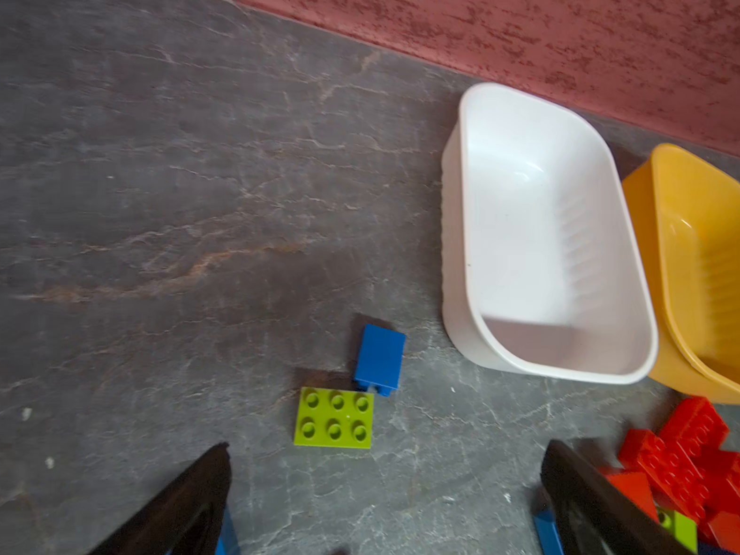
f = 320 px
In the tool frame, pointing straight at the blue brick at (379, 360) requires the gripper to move down.
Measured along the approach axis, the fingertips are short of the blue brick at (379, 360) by 12 cm.
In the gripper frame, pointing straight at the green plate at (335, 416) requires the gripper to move down.
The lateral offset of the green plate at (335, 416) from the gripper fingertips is 3 cm to the left.
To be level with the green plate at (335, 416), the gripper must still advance 8 cm.
